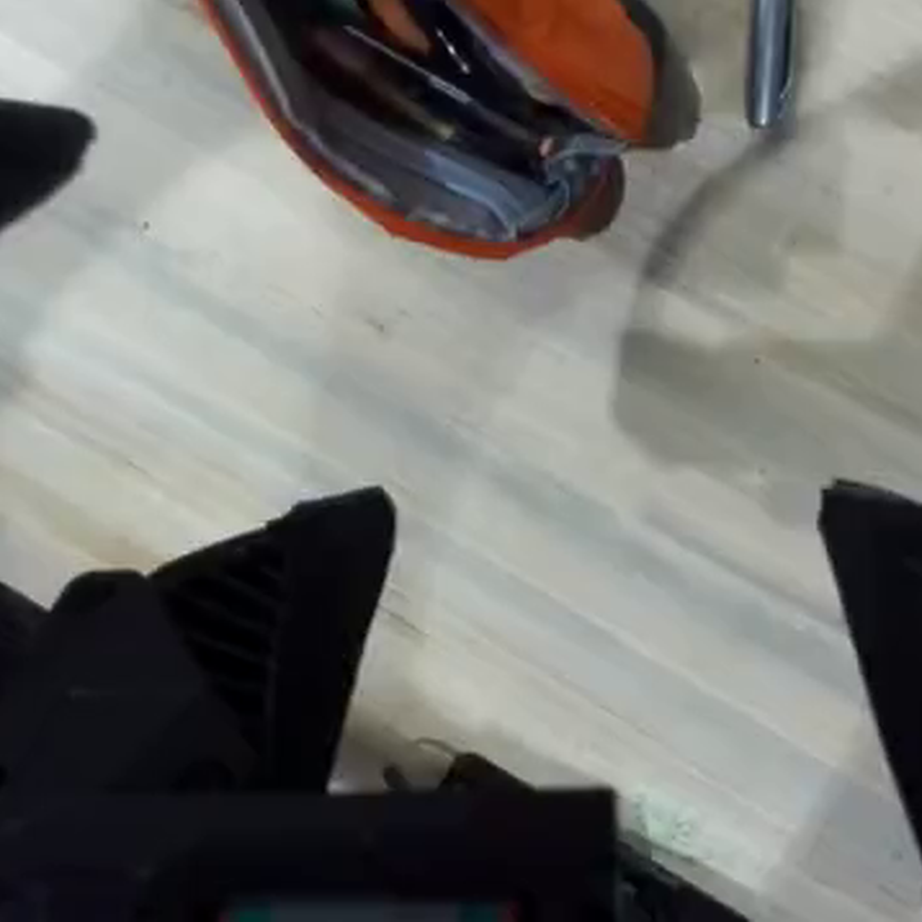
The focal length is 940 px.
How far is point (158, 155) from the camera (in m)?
0.39
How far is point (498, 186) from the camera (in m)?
0.32
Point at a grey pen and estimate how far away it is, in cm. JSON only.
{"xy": [771, 63], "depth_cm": 31.3}
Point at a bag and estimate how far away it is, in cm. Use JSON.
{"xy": [462, 106], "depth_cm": 32.1}
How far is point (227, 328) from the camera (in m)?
0.41
